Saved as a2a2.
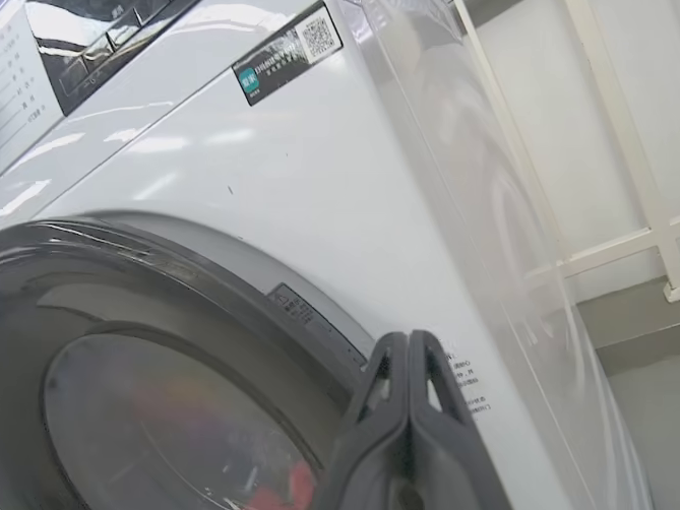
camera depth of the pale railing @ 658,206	36.6 inches.
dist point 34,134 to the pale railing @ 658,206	40.0 inches.
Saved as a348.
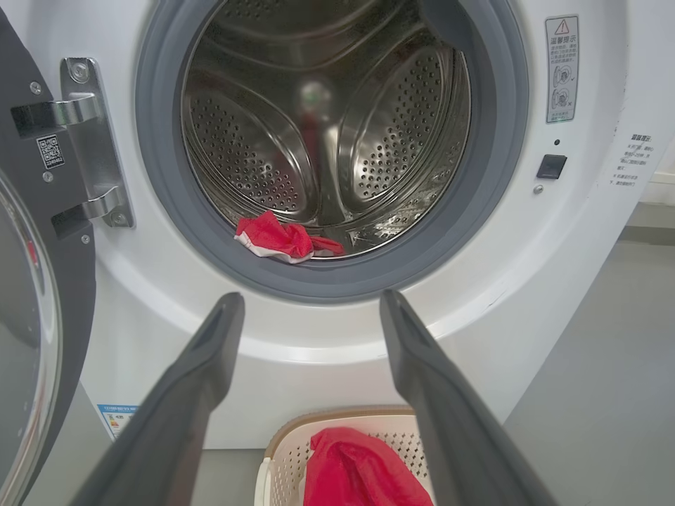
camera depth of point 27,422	7.0 inches.
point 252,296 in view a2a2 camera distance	11.5 inches.
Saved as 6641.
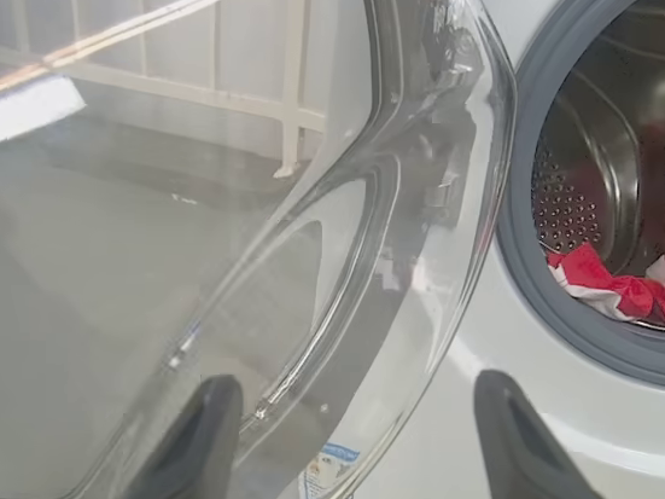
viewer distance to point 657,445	18.7 inches.
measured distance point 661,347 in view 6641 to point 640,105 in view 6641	14.4 inches.
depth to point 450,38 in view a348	11.3 inches.
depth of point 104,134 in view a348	10.4 inches.
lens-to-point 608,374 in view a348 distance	28.6 inches.
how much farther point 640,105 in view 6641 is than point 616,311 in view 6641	7.6 inches.
